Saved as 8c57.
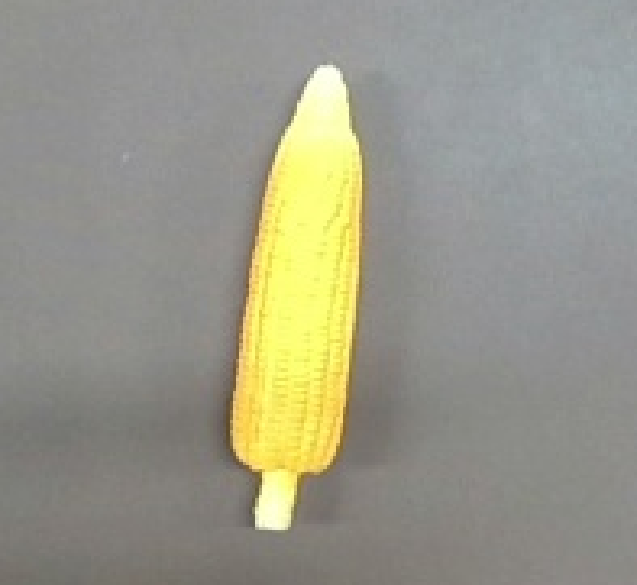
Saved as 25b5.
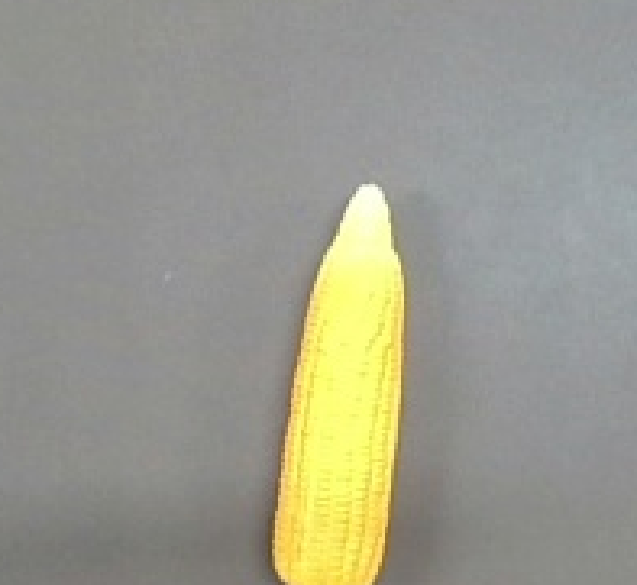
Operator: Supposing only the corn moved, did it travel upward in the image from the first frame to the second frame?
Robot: no
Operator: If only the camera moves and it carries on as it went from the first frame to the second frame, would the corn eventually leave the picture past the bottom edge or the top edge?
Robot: the bottom edge
